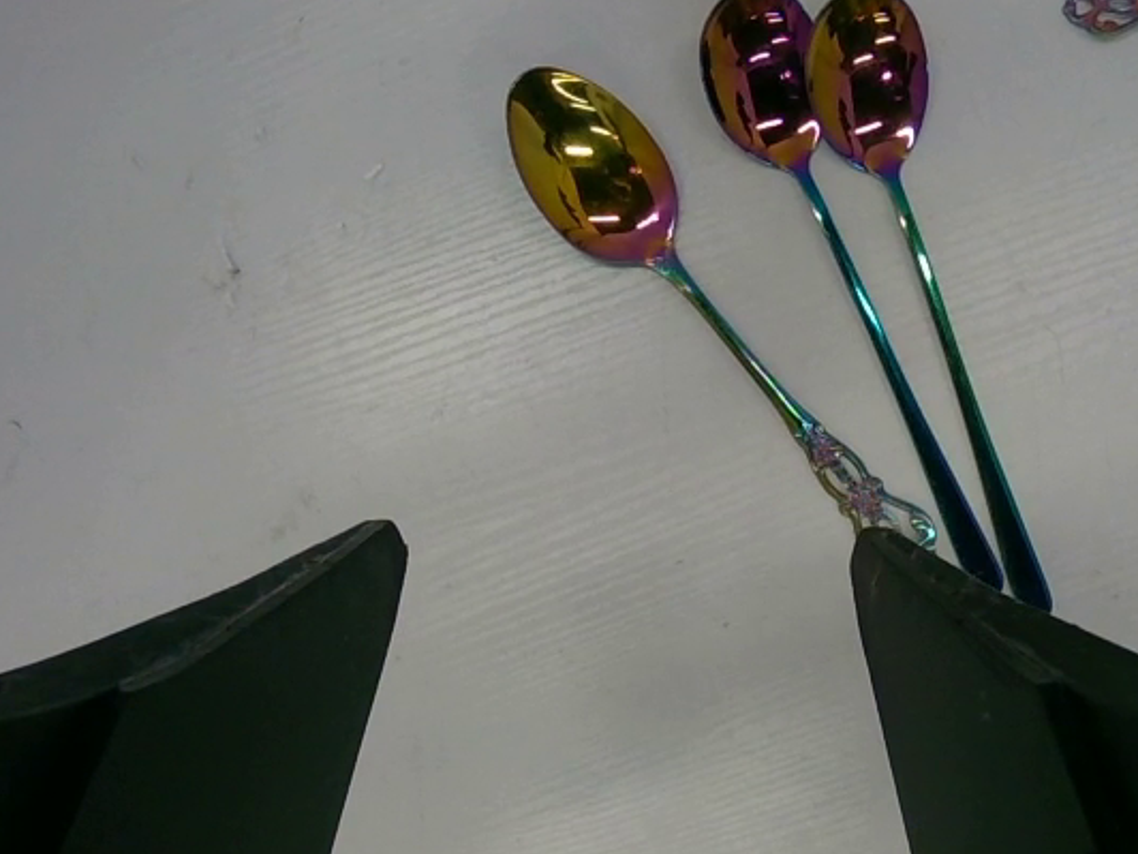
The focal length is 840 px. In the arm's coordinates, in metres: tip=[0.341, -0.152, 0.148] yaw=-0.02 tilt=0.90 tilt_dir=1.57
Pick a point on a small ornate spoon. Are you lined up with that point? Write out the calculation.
Small ornate spoon: at (1115, 1)
Going straight down, the gripper lands at: (648, 504)
Gap right in the image ≈ 0.149 m
Gap up in the image ≈ 0.163 m
Image right, in the arm's axes = (cos(yaw), sin(yaw)) = (cos(-0.02), sin(-0.02)) = (1.000, -0.020)
Image up, in the arm's axes = (-sin(yaw), cos(yaw)) = (0.020, 1.000)
Move = gap right × image right + gap up × image up = 0.149 × (1.000, -0.020) + 0.163 × (0.020, 1.000) = (0.152, 0.160) m
Target = tip + move = (0.341, -0.152) + (0.152, 0.160) = (0.493, 0.008) m
Length of the move = √(0.152² + 0.160²) = 0.221 m
Lined up (within 0.02 m)? 0.221 ≥ 0.02, so no
